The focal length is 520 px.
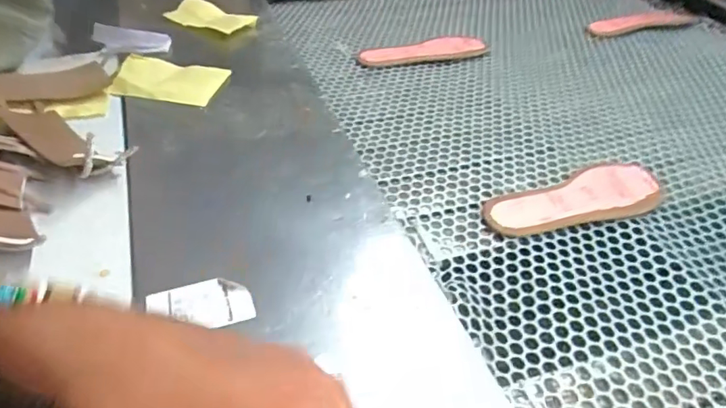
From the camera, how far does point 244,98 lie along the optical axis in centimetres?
69.7

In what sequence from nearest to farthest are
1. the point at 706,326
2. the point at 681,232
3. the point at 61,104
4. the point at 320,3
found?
the point at 706,326 < the point at 681,232 < the point at 61,104 < the point at 320,3

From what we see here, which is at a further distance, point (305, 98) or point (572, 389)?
point (305, 98)

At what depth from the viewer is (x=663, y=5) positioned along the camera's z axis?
1187 mm

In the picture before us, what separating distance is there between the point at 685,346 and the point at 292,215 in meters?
0.377

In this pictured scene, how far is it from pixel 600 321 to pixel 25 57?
755 millimetres

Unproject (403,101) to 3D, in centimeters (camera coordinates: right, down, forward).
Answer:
(6.0, -15.1, 76.4)

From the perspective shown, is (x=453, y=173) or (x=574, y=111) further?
(x=574, y=111)

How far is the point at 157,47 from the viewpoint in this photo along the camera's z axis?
2.495 feet

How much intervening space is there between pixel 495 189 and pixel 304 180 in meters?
0.223

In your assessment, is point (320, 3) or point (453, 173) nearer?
point (453, 173)

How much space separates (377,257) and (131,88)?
41.2 centimetres

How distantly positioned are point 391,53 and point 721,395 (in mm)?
659

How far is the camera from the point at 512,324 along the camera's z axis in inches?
18.36

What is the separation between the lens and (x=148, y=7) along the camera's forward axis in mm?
885

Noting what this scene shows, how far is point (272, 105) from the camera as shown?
686mm

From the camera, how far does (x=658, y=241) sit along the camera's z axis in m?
0.544

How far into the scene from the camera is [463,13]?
1141mm

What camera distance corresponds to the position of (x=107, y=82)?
0.662 metres

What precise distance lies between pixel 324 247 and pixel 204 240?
132 millimetres

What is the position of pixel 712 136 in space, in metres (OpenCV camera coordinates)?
(0.481, -0.093, 0.713)

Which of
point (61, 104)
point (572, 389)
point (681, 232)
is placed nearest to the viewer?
point (572, 389)

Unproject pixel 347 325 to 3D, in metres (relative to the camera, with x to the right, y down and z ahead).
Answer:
(-0.013, 0.100, 0.422)
